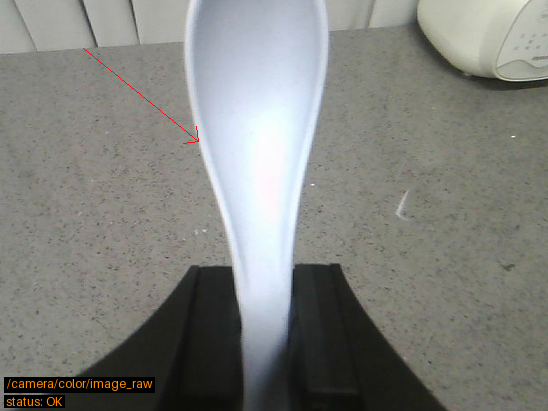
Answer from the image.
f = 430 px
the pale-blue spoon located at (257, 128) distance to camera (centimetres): 10.7
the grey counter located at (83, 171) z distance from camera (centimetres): 47.7
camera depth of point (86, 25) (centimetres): 58.9
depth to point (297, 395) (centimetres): 8.3
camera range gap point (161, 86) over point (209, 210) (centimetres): 12.0
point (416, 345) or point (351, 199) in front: point (416, 345)
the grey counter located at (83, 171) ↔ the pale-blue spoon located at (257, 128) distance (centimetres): 42.5
